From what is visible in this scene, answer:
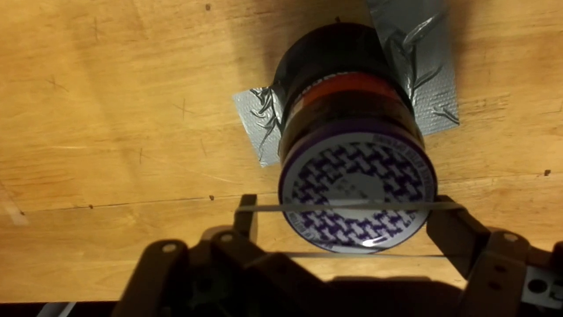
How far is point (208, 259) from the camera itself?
0.364 feet

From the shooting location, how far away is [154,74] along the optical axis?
26.1cm

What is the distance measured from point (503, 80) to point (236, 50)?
0.20m

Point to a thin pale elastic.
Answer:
(268, 208)

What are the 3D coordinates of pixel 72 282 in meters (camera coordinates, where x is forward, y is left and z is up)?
(0.412, 0.267, -0.156)

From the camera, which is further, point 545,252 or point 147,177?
point 147,177

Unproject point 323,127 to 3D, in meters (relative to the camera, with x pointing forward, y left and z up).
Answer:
(0.148, -0.019, 0.015)

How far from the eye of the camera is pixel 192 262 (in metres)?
0.11

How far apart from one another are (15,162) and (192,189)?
0.18 metres

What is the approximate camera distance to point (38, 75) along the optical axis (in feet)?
0.89

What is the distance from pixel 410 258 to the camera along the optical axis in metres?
0.33

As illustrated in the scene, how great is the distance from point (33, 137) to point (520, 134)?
1.398ft

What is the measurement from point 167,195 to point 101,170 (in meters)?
0.07

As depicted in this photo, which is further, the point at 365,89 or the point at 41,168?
the point at 41,168

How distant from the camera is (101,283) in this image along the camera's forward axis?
1.336 ft

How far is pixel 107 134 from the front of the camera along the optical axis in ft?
0.97

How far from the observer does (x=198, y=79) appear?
25.9 centimetres

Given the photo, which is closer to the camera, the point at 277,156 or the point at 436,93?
the point at 436,93
